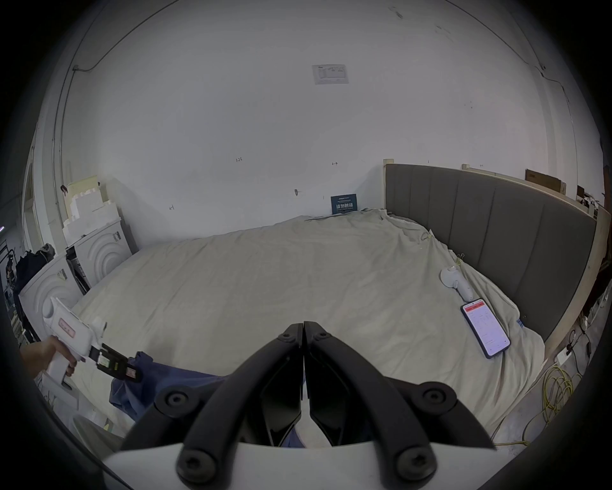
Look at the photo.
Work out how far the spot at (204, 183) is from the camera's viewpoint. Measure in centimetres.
109.8 cm
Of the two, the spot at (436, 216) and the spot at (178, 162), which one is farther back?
The spot at (178, 162)
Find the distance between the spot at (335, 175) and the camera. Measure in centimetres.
112.4 cm
